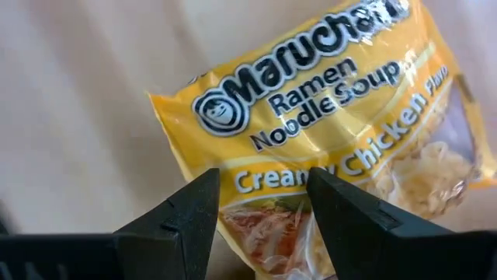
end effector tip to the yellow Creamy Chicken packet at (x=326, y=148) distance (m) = 0.027
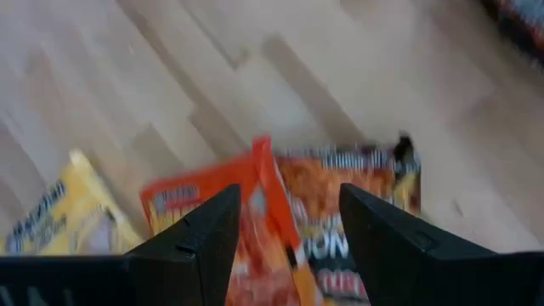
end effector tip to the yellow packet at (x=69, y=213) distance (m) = 0.232
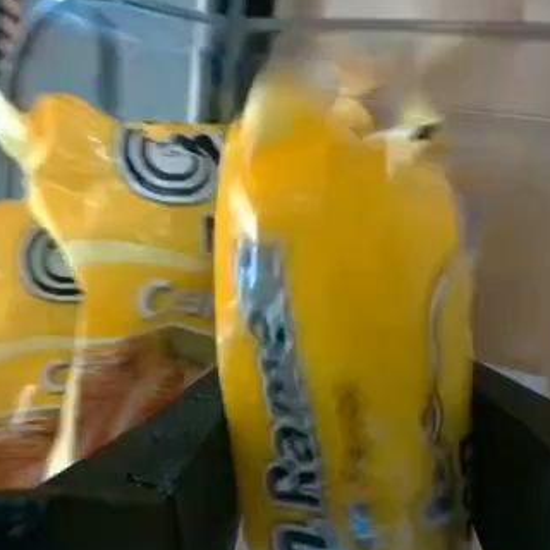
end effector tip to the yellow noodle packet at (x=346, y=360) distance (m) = 0.036
